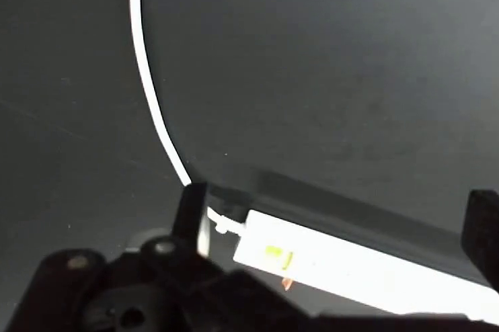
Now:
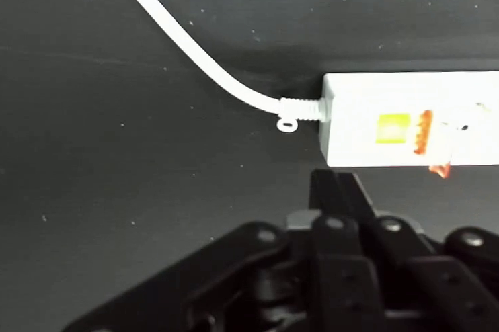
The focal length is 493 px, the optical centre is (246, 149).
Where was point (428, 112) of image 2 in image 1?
[292, 253]
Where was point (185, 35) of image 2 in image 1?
[183, 166]
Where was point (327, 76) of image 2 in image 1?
[251, 211]
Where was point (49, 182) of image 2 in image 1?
[80, 209]
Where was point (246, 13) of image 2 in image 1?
[218, 167]
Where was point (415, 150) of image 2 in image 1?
[282, 267]
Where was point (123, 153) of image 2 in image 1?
[128, 209]
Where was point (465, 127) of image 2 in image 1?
[313, 263]
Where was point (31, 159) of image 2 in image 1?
[76, 194]
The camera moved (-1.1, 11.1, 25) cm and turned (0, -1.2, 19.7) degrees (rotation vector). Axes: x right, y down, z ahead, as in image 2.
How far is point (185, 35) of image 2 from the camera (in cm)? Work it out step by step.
Match in image 1: (183, 166)
Lens distortion: small
Without the rotation = (183, 166) rotated by (0, 1.2, -19.7) degrees = (203, 184)
Shift in y = 184 - 35 = 149 px
Pixels from centre = 184 - 149 = 35 px
Depth = (focal length · move down - pixels from centre · move ahead) / shift = (493 · 11.1 - 35 · 25) / 149 = (5472.3 - 875) / 149 = 4597.3 / 149 = 30.9 cm
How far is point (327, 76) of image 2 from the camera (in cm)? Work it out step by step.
Match in image 1: (251, 211)
Lens distortion: small
Without the rotation = (251, 211) rotated by (0, 1.2, -19.7) degrees = (282, 204)
Shift in y = 204 - 76 = 128 px
Pixels from centre = 204 - 149 = 55 px
Depth = (focal length · move down - pixels from centre · move ahead) / shift = (493 · 11.1 - 55 · 25) / 128 = (5472.3 - 1375) / 128 = 4097.3 / 128 = 32.0 cm
